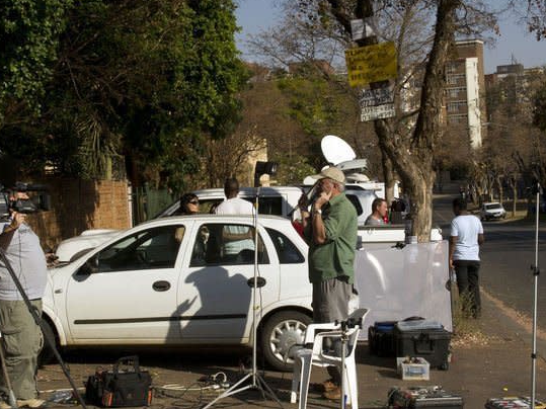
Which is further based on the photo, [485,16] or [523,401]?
[485,16]

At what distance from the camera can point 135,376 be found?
306 inches

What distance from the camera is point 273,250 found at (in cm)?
960

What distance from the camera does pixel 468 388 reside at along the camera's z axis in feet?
27.6

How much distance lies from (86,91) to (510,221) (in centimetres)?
4892

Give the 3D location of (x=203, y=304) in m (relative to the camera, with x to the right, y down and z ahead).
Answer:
(-0.72, 1.03, 9.37)

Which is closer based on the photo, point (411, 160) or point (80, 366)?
point (80, 366)

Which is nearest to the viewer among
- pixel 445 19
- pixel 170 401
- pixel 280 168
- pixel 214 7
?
pixel 170 401

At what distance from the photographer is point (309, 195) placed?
26.6ft

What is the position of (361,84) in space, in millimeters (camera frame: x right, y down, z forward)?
(1113, -1516, 11298)

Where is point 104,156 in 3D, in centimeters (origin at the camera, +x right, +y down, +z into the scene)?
(-461, -132, 2475)

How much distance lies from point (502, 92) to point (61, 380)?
68819 millimetres

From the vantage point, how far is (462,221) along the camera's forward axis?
464 inches

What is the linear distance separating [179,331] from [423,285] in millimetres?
2884

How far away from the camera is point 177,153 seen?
28438 millimetres

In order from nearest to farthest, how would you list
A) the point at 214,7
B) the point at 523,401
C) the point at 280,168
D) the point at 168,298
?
the point at 523,401 < the point at 168,298 < the point at 214,7 < the point at 280,168

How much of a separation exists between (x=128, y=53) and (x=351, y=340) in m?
8.92

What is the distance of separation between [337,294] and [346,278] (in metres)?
0.16

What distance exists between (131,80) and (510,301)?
25.5ft

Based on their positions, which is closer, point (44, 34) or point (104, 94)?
point (44, 34)

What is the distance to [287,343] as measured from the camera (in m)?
9.26

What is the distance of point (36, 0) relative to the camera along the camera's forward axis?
40.7ft

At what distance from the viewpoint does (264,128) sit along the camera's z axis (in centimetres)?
4661
